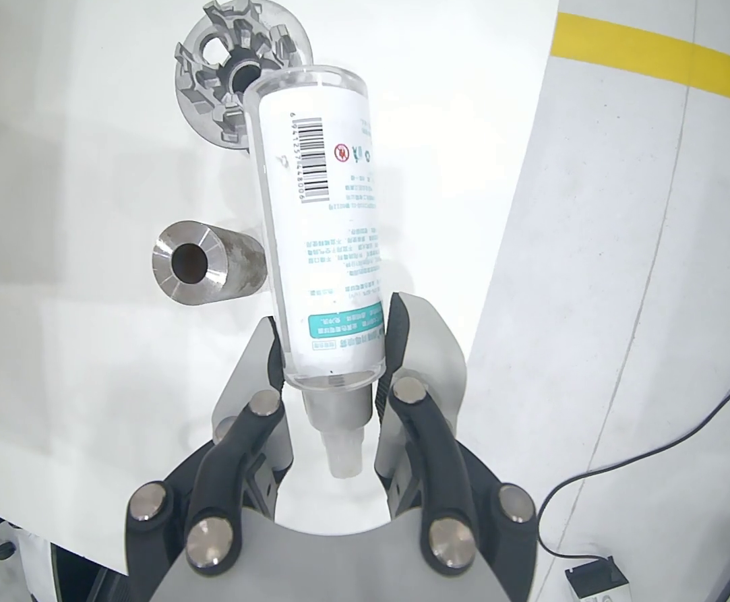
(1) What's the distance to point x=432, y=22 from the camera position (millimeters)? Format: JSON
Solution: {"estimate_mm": 166}
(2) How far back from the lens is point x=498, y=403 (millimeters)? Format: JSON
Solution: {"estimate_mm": 720}
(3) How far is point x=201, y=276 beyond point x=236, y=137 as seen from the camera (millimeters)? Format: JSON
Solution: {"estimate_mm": 26}
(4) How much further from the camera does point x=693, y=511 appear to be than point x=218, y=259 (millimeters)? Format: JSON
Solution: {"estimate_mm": 570}
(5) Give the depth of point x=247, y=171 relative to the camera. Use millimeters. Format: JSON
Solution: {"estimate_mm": 184}
